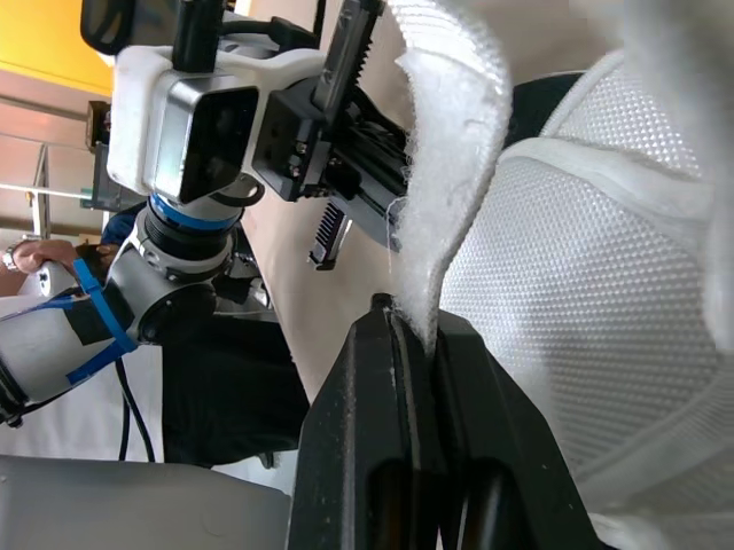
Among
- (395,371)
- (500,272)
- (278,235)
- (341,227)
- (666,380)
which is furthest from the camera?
(278,235)

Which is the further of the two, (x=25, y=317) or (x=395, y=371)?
(x=25, y=317)

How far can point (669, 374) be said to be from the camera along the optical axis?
0.297 feet

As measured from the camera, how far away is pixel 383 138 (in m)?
0.190

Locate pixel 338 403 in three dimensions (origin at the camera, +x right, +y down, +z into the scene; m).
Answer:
(-0.004, 0.018, 0.063)

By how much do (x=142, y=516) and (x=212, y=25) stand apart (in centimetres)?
25.8

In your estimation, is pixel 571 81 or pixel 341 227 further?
pixel 341 227

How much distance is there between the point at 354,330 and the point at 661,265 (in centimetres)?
6.9

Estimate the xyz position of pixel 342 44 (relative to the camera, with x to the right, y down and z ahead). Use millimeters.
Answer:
(-9, -89, 168)

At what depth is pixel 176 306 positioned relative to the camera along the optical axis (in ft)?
1.034

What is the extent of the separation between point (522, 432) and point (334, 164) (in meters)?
0.149

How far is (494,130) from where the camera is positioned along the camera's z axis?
0.207ft

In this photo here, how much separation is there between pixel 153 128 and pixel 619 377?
14.7 centimetres

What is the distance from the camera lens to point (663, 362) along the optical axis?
9.1 cm

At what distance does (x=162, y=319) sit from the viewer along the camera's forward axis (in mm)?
312

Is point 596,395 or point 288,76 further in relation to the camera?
point 288,76

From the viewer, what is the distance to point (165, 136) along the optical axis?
0.140 m

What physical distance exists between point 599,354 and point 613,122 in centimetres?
6.3

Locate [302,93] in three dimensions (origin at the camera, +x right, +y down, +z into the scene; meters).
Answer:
(-0.025, -0.074, 0.176)

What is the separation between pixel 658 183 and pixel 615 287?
0.97 inches

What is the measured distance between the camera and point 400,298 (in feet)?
0.258

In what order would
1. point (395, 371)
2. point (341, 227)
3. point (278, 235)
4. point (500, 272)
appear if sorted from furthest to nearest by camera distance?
point (278, 235) > point (341, 227) > point (500, 272) > point (395, 371)

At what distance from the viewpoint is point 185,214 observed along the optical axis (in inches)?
10.57
